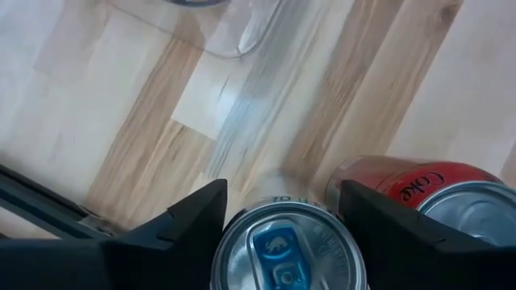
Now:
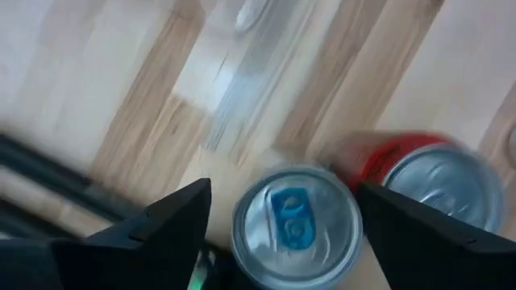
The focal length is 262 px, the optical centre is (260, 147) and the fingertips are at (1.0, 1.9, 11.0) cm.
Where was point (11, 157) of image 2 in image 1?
out of view
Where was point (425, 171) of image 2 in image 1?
[459, 211]
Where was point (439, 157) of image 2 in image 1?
[475, 195]
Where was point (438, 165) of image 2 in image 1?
[474, 203]
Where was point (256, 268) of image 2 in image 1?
out of view
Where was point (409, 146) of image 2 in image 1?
[440, 180]
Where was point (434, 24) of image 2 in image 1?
[445, 41]
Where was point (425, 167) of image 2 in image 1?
[459, 206]
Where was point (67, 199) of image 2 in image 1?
[58, 233]
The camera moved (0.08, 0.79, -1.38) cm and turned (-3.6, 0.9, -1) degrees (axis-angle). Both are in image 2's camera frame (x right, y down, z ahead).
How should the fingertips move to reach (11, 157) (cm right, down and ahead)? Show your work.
In image 1: out of view, so can't triangulate
Estimated depth ≈ 23.1 cm
Right of the camera ≈ -22.2 cm
Down from the camera ≈ 0.9 cm
From the fingertips = (right, down, depth) - fingertips = (-22.2, 0.9, 23.1) - (1.0, 1.9, 11.0) = (-23.2, -1.0, 12.1) cm
Between the fingers? no
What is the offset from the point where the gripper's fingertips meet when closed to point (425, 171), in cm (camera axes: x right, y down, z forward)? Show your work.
In image 1: (459, 211)
Lens distortion: small
Corrected for the turn = (459, 211) rotated by (3.6, -0.9, 1) degrees = (449, 196)
Parallax in y = 196 - 171 = 25 px
Pixels from centre = 196 - 147 = 49 px
Depth = (focal length * move down - pixels from centre * move ahead) / parallax = (262 * 0.79 - 49 * (-1.38)) / 25 = (206.98 - (-67.62)) / 25 = 274.6 / 25 = 11.0 cm
Right of the camera = (x - centre x) * depth / focal length = (425 - 260) * 11.0 / 262 = 6.9 cm
Down from the camera = (y - centre y) * depth / focal length = (171 - 147) * 11.0 / 262 = 1.0 cm
From the fingertips = (right, down, depth) - fingertips = (6.9, 1.0, 11.0) - (1.0, 1.9, 11.0) = (5.9, -0.9, 0.0) cm
Between the fingers? no
